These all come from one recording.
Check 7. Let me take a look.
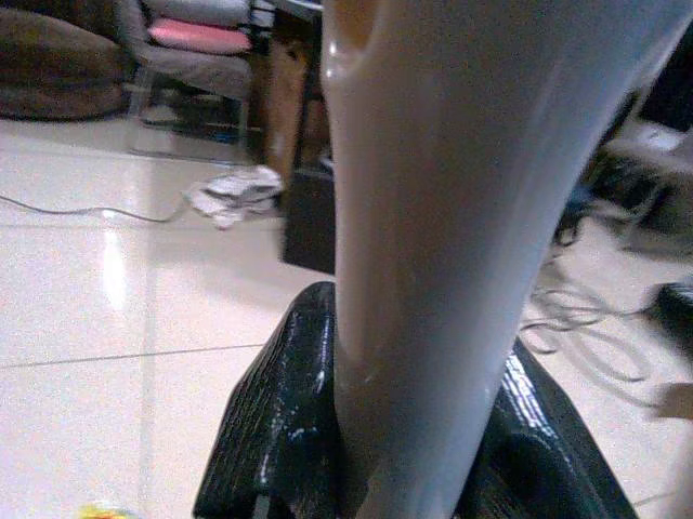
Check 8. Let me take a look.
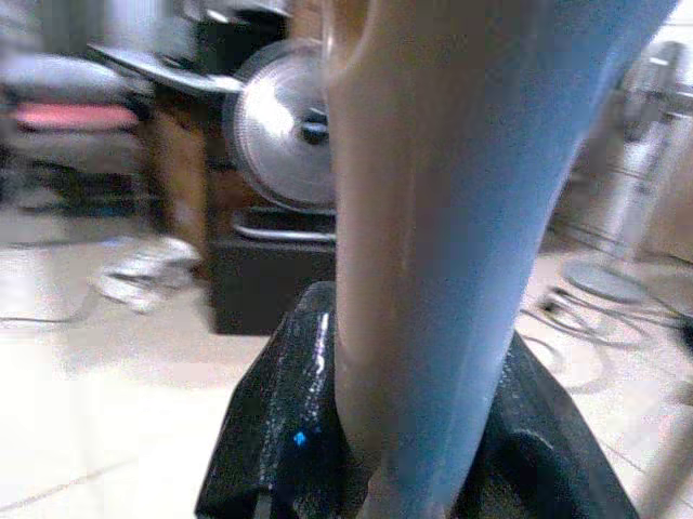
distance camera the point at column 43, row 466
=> 84.2 centimetres.
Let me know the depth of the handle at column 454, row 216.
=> 5.2 centimetres.
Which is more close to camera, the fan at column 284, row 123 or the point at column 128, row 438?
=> The point at column 128, row 438.
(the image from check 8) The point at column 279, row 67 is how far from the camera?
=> 107.8 centimetres.
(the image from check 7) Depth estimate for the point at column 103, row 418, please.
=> 79.1 centimetres.
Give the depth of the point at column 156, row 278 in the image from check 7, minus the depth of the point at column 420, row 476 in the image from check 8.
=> 105.3 centimetres.
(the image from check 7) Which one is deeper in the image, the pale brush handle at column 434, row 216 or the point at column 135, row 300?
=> The point at column 135, row 300.
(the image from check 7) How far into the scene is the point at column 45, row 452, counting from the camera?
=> 72.6 centimetres.
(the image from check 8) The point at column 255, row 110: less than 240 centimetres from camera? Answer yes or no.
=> Yes.
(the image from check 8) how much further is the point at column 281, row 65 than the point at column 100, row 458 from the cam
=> 21.2 centimetres.
